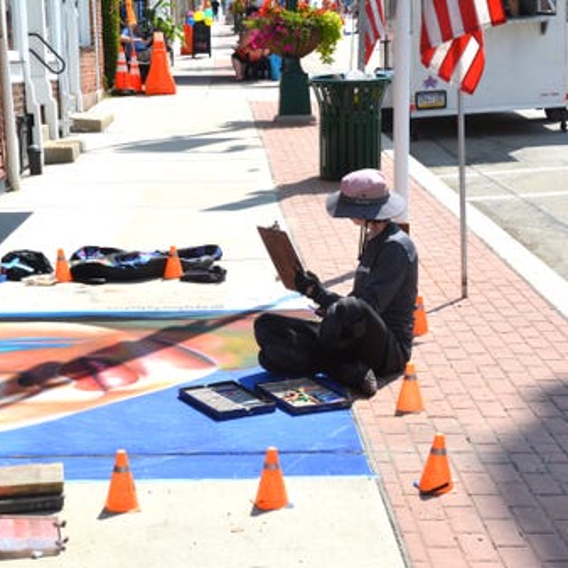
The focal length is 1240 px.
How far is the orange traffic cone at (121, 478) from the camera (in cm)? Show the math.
Edge pixels: (124, 449), (110, 515)
Actual size: about 29.4 cm
Size in pixels = sqrt((124 - 110)^2 + (515 - 449)^2) = 67 px
Distance from the camera = focal length * actual size / size in pixels = 1240 * 29.4 / 67 = 544.1 cm
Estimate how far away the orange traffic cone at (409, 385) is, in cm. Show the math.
Edge pixels: (409, 362), (409, 414)
Actual size: about 28.4 cm
Size in pixels = 414 - 362 = 52 px
Distance from the camera = focal length * actual size / size in pixels = 1240 * 28.4 / 52 = 677.2 cm
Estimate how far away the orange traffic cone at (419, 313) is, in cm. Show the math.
Edge pixels: (418, 295), (418, 337)
Actual size: about 28.2 cm
Size in pixels = 337 - 295 = 42 px
Distance from the camera = focal length * actual size / size in pixels = 1240 * 28.2 / 42 = 832.6 cm
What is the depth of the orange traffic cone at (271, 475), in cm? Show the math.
Edge pixels: (268, 448), (280, 509)
Actual size: about 27.7 cm
Size in pixels = sqrt((280 - 268)^2 + (509 - 448)^2) = 62 px
Distance from the camera = focal length * actual size / size in pixels = 1240 * 27.7 / 62 = 554.0 cm
